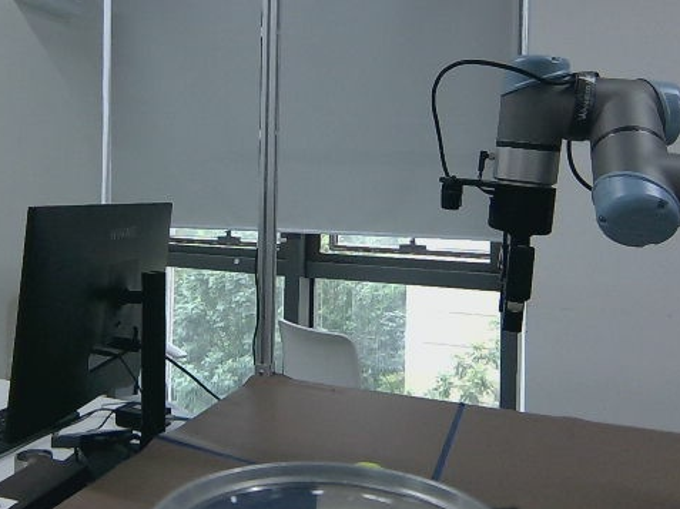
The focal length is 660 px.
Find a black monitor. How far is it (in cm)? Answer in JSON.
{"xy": [89, 328], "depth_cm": 104.2}
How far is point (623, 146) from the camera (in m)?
0.674
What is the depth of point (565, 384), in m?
2.205
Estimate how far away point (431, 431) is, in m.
1.055
